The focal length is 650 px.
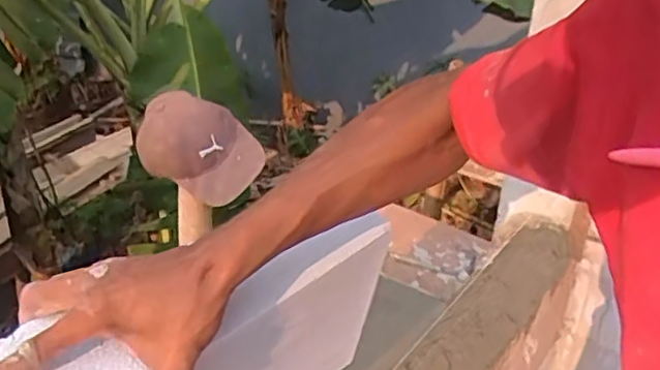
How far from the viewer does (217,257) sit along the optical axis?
0.44 meters

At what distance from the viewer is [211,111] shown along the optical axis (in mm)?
1259

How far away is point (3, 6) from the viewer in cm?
187.6

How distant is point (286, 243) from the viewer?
46.6 centimetres

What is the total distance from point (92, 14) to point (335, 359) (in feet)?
6.36

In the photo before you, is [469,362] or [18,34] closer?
[469,362]

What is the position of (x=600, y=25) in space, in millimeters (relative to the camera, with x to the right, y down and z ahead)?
(143, -85, 343)

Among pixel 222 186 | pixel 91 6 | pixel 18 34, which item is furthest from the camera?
pixel 91 6

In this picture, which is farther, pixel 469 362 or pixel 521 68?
pixel 469 362

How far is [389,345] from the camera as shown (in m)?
1.17

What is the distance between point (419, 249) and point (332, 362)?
2.964 feet

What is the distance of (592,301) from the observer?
169.7 centimetres

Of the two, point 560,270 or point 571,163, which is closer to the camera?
point 571,163

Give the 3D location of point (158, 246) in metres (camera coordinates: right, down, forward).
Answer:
(-0.655, 0.236, 2.479)

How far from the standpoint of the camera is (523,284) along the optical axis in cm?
131.1

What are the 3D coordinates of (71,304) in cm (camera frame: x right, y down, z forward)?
(-16.7, 7.7, 41.9)

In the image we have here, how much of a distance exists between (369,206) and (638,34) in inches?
9.21

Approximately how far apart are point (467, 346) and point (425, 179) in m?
0.72

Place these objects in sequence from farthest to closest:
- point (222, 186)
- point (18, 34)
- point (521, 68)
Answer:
point (18, 34) → point (222, 186) → point (521, 68)

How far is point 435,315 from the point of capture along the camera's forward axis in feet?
4.18

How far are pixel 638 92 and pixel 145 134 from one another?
96.0 cm

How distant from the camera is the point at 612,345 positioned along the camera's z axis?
5.443 feet

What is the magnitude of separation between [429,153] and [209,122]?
796mm
